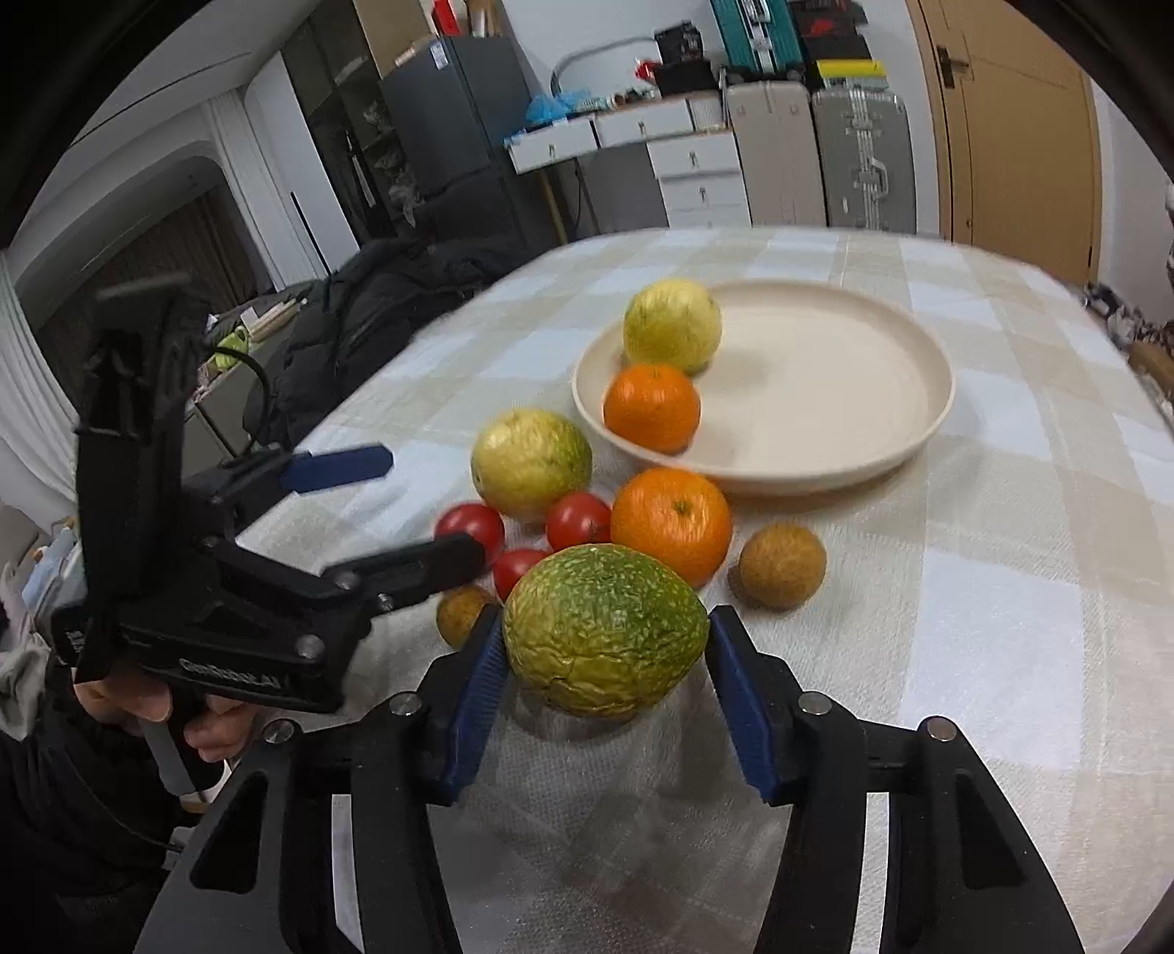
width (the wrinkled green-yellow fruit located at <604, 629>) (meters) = 0.045
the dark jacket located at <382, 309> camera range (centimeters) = 67.1
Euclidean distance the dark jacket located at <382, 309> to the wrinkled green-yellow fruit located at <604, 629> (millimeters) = 795
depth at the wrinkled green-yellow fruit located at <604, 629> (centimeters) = 9.5
